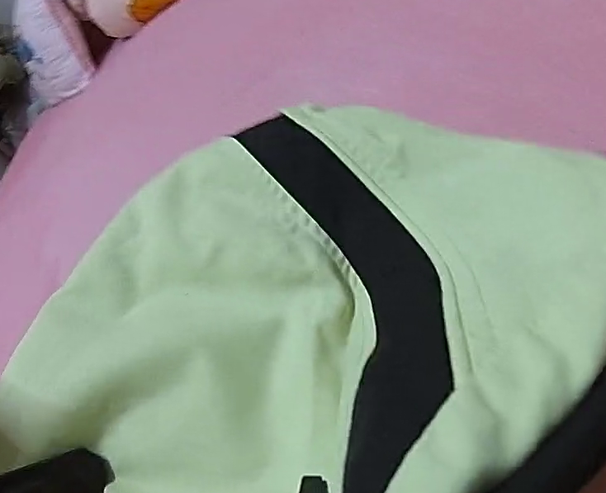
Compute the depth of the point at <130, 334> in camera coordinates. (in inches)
I'd say 8.5in.

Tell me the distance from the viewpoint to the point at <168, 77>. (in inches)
The point at <168, 77> sits about 29.6in away.

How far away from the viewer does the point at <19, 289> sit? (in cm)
Depth: 66.5cm.

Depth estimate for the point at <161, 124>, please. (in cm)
The point at <161, 124> sits about 63.6cm away.

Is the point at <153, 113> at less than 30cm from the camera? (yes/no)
no

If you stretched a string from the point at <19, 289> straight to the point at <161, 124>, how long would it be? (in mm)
It comes to 316mm.

